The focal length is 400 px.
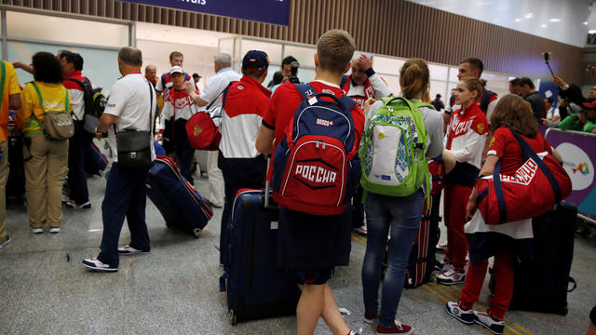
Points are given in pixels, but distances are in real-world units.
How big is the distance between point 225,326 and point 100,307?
0.87 metres

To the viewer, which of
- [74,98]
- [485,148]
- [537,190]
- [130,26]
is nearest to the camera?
[537,190]

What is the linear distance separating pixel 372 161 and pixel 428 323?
1.27m

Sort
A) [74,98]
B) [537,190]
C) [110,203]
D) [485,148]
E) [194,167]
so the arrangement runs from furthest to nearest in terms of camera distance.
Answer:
[194,167] > [74,98] > [485,148] > [110,203] > [537,190]

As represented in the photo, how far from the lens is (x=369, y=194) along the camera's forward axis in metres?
2.55

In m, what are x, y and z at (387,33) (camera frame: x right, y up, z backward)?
(2.64, 3.96, -11.88)

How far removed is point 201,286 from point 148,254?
2.71 ft

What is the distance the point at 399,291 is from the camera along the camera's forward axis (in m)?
2.49

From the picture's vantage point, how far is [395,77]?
1230 cm

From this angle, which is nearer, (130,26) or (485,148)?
(485,148)

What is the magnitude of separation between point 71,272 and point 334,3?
31.6ft

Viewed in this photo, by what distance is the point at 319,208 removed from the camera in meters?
1.71

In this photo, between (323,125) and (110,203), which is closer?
(323,125)

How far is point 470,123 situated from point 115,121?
281 cm

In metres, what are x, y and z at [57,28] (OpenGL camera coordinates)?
(-4.59, 2.66, -7.70)

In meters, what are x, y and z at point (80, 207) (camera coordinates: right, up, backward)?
(-2.58, -0.47, -4.79)

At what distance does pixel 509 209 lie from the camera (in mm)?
2492

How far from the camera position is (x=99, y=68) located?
817 cm

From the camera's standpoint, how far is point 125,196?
3.20m

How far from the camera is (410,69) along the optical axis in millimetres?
2434

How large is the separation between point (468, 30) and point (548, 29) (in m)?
4.75

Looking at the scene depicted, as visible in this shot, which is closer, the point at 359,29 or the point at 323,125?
the point at 323,125

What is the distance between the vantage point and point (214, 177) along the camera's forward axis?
521 cm
